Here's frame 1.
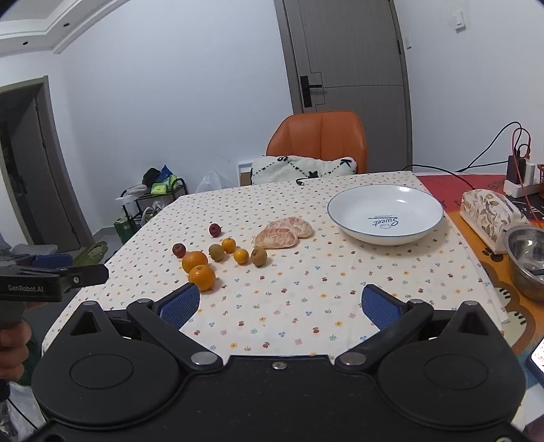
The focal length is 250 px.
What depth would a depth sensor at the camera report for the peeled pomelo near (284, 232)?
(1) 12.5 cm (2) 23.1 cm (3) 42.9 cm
(3)
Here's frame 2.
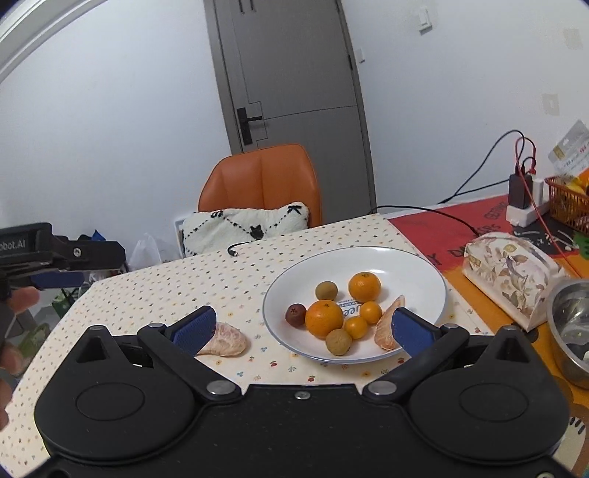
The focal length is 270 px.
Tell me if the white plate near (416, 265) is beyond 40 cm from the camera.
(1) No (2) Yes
(1)
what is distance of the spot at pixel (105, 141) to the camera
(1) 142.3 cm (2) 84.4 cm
(1)
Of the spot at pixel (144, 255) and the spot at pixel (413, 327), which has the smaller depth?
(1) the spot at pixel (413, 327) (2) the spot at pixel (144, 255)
(1)
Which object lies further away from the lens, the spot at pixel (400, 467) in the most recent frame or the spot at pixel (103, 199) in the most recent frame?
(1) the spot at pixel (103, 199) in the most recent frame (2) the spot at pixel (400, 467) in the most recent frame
(1)
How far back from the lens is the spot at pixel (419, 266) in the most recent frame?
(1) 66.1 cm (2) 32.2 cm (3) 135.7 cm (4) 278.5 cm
(2)
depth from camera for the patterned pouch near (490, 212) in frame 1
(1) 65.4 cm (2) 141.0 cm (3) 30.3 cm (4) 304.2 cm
(3)
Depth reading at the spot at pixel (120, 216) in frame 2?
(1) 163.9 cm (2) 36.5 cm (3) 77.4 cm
(1)
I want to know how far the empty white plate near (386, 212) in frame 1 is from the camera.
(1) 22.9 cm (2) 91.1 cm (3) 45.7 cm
(3)
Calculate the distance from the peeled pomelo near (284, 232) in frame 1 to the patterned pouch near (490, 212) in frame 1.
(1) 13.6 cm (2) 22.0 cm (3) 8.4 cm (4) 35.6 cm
(4)
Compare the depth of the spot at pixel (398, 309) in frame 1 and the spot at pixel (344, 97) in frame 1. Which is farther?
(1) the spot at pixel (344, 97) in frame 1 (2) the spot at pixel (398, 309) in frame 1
(1)
